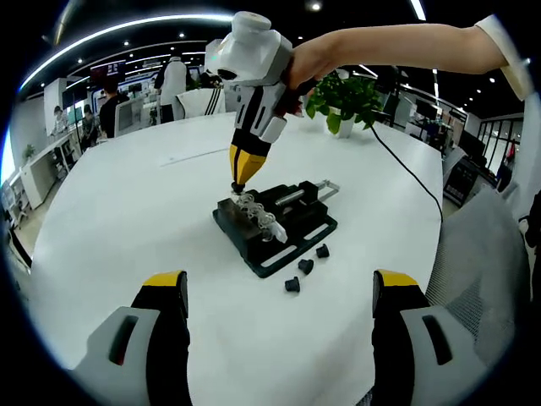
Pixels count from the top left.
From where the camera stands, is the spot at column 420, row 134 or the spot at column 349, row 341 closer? spot at column 349, row 341
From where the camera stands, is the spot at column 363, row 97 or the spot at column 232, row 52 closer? spot at column 232, row 52
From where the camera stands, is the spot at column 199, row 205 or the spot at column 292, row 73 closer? spot at column 292, row 73
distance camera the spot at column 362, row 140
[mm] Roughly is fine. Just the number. 776
